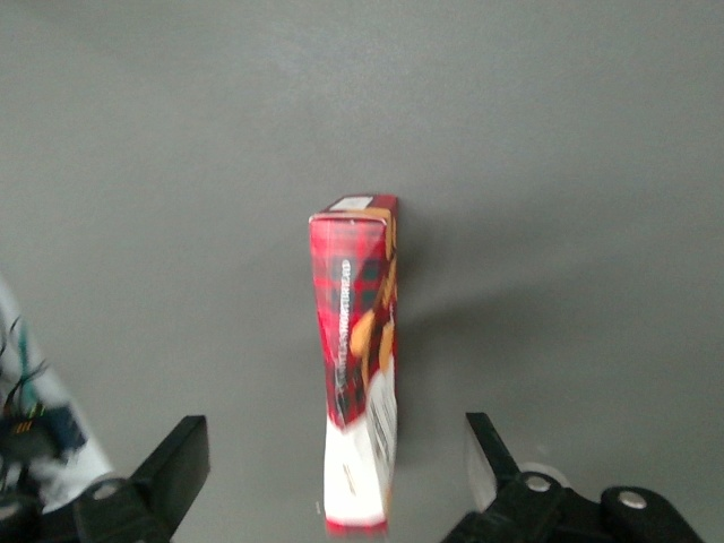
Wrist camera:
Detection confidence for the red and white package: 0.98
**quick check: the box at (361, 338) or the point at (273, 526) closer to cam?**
the box at (361, 338)

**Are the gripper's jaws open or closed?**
The gripper's jaws are open.

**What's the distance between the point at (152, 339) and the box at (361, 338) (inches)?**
9.0 inches

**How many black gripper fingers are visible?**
There are two black gripper fingers visible.

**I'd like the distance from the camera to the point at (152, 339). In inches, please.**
15.0 inches

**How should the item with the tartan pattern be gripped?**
Grip it gently across its narrow sides so it doesn't get crushed.

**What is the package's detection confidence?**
0.98

